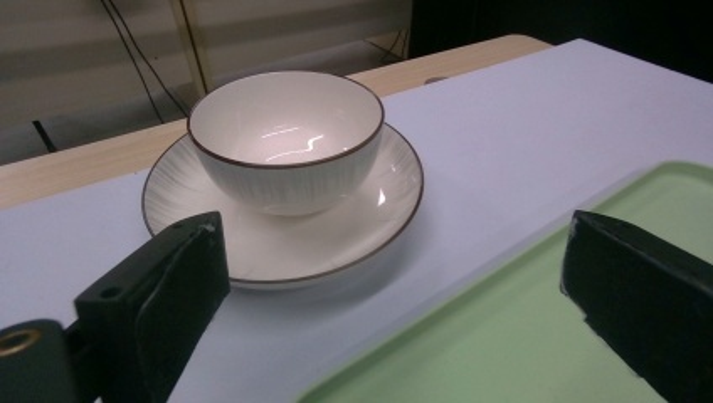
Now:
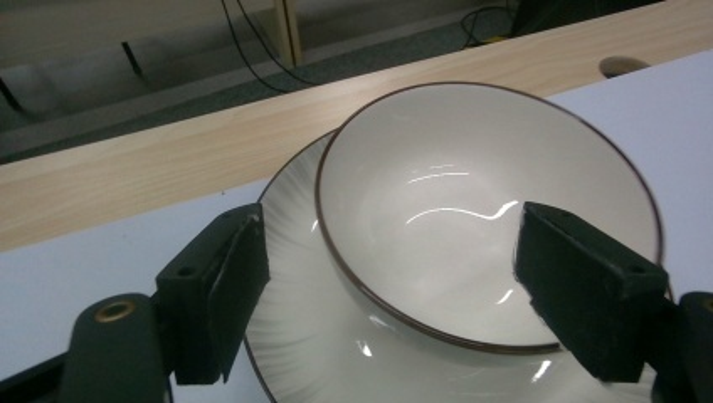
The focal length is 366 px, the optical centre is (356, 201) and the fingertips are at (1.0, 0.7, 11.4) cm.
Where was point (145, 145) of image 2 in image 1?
[67, 159]
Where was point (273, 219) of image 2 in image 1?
[172, 172]
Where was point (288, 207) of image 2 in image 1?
[181, 164]
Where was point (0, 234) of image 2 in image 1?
out of view
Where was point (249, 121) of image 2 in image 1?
[163, 135]
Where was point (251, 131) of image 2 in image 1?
[161, 142]
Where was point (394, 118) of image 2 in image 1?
[242, 95]
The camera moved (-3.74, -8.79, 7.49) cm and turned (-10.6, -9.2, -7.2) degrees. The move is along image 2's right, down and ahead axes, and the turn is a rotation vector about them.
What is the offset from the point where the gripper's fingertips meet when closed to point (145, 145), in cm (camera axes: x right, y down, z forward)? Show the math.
Match in image 1: (67, 159)
Lens distortion: small
With the camera's turn undone = (67, 159) rotated by (10.6, 9.2, 7.2) degrees = (153, 65)
Parallax in y = 65 - 145 = -80 px
Pixels from centre = 65 - 201 = -136 px
Depth = (focal length * move down - pixels from centre * move ahead) / parallax = (366 * (-8.79) - (-136) * 7.49) / (-80) = (-3217.14 - (-1018.64)) / (-80) = -2198.5 / (-80) = 27.5 cm
Right of the camera ≈ -16.0 cm
Down from the camera ≈ -4.3 cm
Offset = (right, down, depth) - fingertips = (-16.0, -4.3, 27.5) - (1.0, 0.7, 11.4) = (-17.0, -5.0, 16.1) cm
If I closed now, would that point be between the fingertips? no
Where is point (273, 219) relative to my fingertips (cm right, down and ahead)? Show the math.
Match in image 1: (172, 172)
Lens distortion: small
With the camera's turn undone = (172, 172) rotated by (10.6, 9.2, 7.2) degrees = (244, 87)
Parallax in y = 87 - 219 = -132 px
Pixels from centre = 87 - 201 = -114 px
Depth = (focal length * move down - pixels from centre * move ahead) / parallax = (366 * (-8.79) - (-114) * 7.49) / (-132) = (-3217.14 - (-853.86)) / (-132) = -2363.28 / (-132) = 17.9 cm
Right of the camera = (x - centre x) * depth / focal length = (273 - 356) * 17.9 / 366 = -4.1 cm
Down from the camera = (y - centre y) * depth / focal length = (219 - 201) * 17.9 / 366 = 0.9 cm
Offset = (right, down, depth) - fingertips = (-4.1, 0.9, 17.9) - (1.0, 0.7, 11.4) = (-5.1, 0.2, 6.5) cm
If I closed now, would that point be between the fingertips? no
